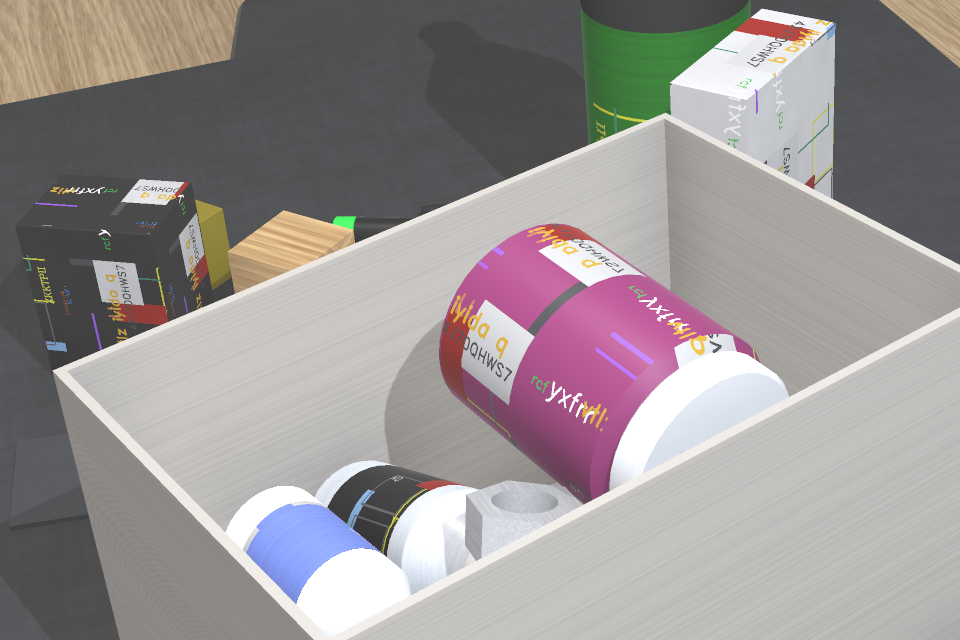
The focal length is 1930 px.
How far away from the viewer does the box seen at x=111, y=261 sit, in m? 0.98 metres
Is it more than 2 metres from the camera to the spot at x=9, y=136? Return a boolean. False
Estimate the camera's range to the jar seen at x=593, y=361. I need it in m. 0.70 metres
dist the box seen at x=111, y=261 to the jar seen at x=593, y=361, in m? 0.37 metres
What's the distance to the spot at x=870, y=19 from the camera position, in m? 1.32 metres
